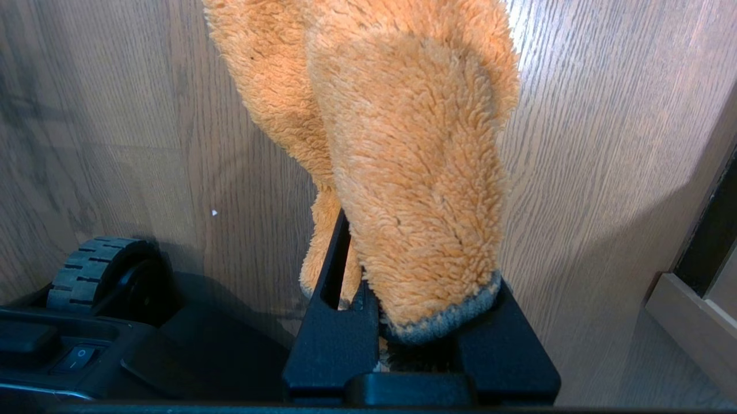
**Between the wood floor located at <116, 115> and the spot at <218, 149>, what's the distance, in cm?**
12.0

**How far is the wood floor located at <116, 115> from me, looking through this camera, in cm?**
42.0

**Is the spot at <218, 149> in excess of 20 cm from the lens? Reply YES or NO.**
YES.

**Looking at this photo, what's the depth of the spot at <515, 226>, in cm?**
42.3

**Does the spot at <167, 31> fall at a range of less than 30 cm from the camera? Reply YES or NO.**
NO.

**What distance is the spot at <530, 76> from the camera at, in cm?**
35.5

